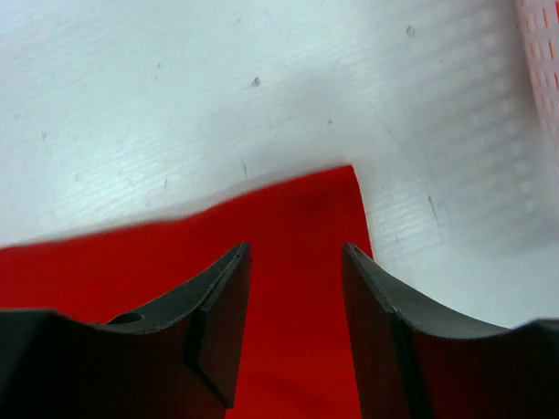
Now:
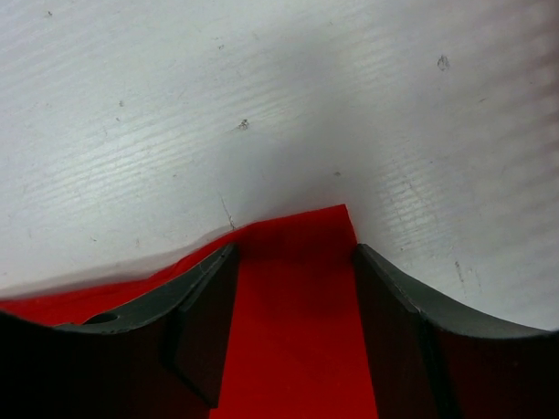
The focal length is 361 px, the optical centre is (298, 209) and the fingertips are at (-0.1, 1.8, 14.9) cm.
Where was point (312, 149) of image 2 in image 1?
[311, 101]
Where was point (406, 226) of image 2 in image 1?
[387, 166]
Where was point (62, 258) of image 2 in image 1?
[102, 200]
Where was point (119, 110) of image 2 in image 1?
[157, 71]
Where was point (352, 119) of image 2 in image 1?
[341, 76]
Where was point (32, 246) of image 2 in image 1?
[77, 188]
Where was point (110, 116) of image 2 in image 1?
[149, 75]
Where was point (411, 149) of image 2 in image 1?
[389, 100]
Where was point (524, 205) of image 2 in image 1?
[481, 147]
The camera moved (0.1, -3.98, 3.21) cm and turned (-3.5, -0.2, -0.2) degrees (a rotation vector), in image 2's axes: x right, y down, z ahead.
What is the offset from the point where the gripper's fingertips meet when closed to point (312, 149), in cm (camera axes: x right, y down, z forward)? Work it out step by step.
Match in image 1: (311, 101)
Lens distortion: small
With the camera's turn undone = (311, 101) rotated by (3.5, 0.2, 0.2) degrees = (313, 77)
Parallax in y = 77 - 149 = -72 px
Pixels from centre = 77 - 209 = -132 px
Depth = (focal length * move down - pixels from centre * move ahead) / parallax = (361 * (-3.98) - (-132) * 3.21) / (-72) = (-1436.78 - (-423.72)) / (-72) = -1013.06 / (-72) = 14.1 cm
Right of the camera = (x - centre x) * depth / focal length = (312 - 298) * 14.1 / 361 = 0.5 cm
Down from the camera = (y - centre y) * depth / focal length = (149 - 209) * 14.1 / 361 = -2.3 cm
Offset = (right, down, depth) - fingertips = (0.5, -2.3, 14.1) - (-0.1, 1.8, 14.9) = (0.6, -4.1, -0.8) cm
Between the fingers? no
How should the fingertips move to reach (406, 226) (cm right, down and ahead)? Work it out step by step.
Match in image 1: (387, 166)
Lens distortion: small
With the camera's turn undone = (387, 166) rotated by (3.5, 0.2, 0.2) degrees = (389, 144)
Parallax in y = 144 - 226 = -82 px
Pixels from centre = 144 - 209 = -65 px
Depth = (focal length * move down - pixels from centre * move ahead) / parallax = (361 * (-3.98) - (-65) * 3.21) / (-82) = (-1436.78 - (-208.65)) / (-82) = -1228.13 / (-82) = 15.0 cm
Right of the camera = (x - centre x) * depth / focal length = (406 - 298) * 15.0 / 361 = 4.5 cm
Down from the camera = (y - centre y) * depth / focal length = (226 - 209) * 15.0 / 361 = 0.7 cm
Offset = (right, down, depth) - fingertips = (4.5, 0.7, 15.0) - (-0.1, 1.8, 14.9) = (4.6, -1.1, 0.1) cm
Between the fingers? maybe
